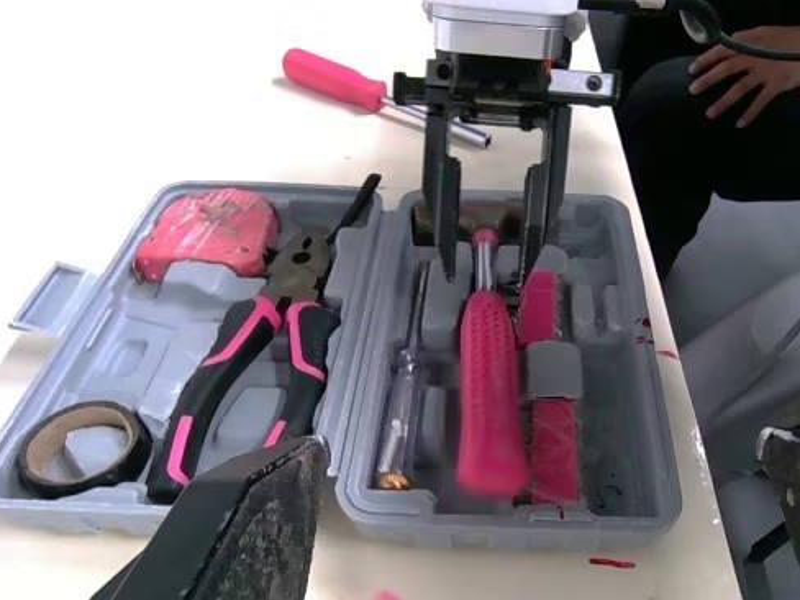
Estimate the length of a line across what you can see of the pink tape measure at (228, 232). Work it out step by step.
Actual span ≈ 6.1 cm
Edges: (145, 237), (277, 230)
Span in the image = sqrt((277 - 145)^2 + (237 - 230)^2) = 132 px
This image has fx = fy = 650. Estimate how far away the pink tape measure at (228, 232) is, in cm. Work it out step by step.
Depth = focal length * actual span / span in the image = 650 * 6.1 / 132 = 30.0 cm
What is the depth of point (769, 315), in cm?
41.4
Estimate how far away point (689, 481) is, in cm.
24.5
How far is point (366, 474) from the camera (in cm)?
22.3
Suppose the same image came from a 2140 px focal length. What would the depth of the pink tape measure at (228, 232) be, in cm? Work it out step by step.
Depth = focal length * actual span / span in the image = 2140 * 6.1 / 132 = 98.9 cm
